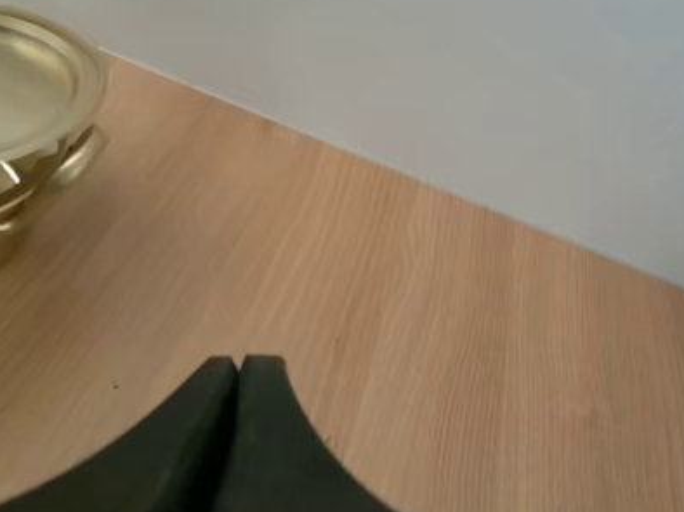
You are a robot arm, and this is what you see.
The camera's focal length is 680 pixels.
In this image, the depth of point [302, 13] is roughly 471 millimeters.
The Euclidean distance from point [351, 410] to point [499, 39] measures 264 millimeters.
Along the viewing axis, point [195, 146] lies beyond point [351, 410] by 107 millimeters.
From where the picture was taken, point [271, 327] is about 402 millimeters away.
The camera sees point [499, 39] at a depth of 451 millimeters.
